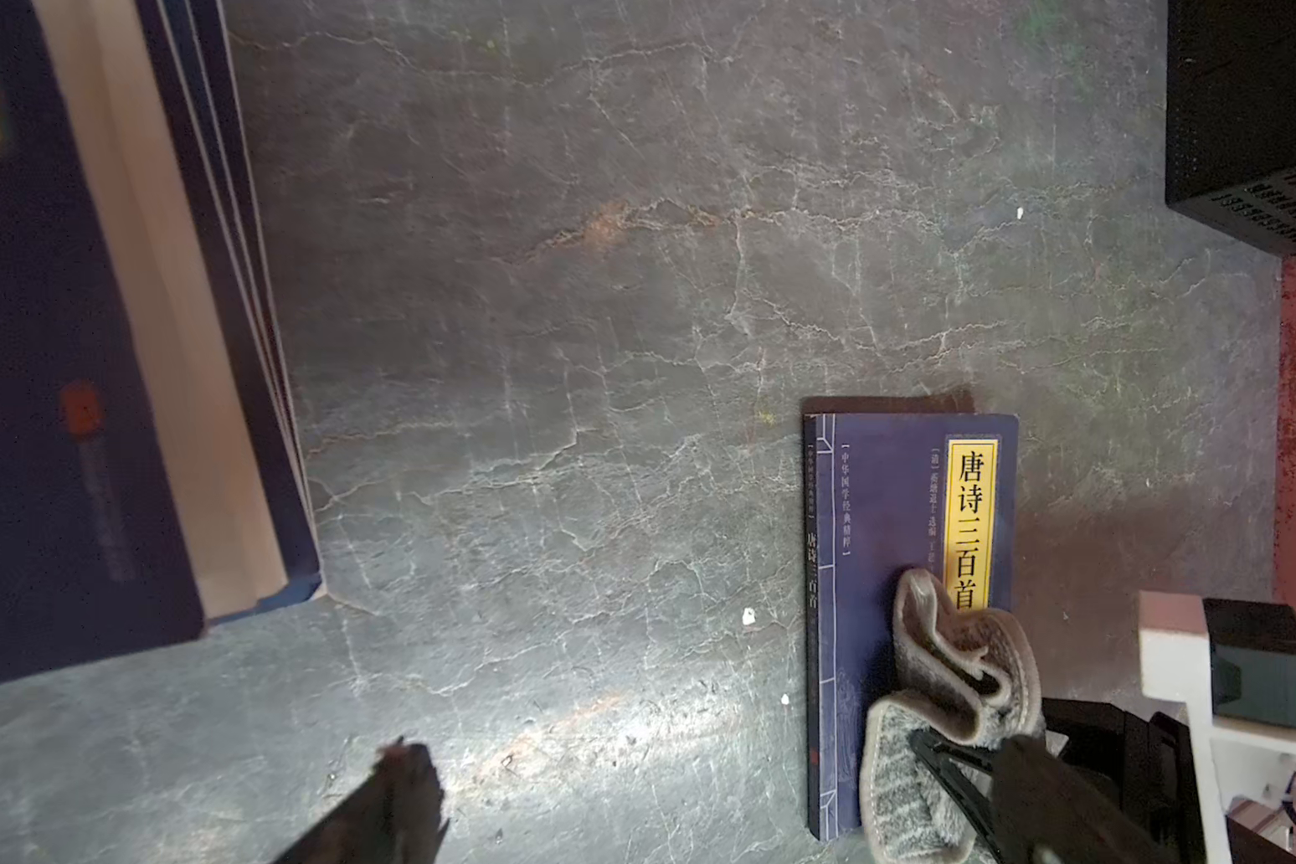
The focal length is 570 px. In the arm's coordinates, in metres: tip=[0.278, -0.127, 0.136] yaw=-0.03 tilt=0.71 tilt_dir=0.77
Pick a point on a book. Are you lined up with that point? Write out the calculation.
Book: at (884, 514)
Where the gripper would land, going straight down: (537, 604)
Offset right in the image ≈ 0.163 m
Offset up in the image ≈ 0.023 m
Image right, in the arm's axes = (cos(yaw), sin(yaw)) = (cos(-0.03), sin(-0.03)) = (1.000, -0.030)
Image up, in the arm's axes = (-sin(yaw), cos(yaw)) = (0.030, 1.000)
Move = offset right × image right + offset up × image up = 0.163 × (1.000, -0.030) + 0.023 × (0.030, 1.000) = (0.164, 0.018) m
New position = tip + move = (0.278, -0.127) + (0.164, 0.018) = (0.442, -0.109) m
Distance to move = √(0.164² + 0.018²) = 0.165 m
Lined up (within 0.02 m)? 0.165 ≥ 0.02, so no
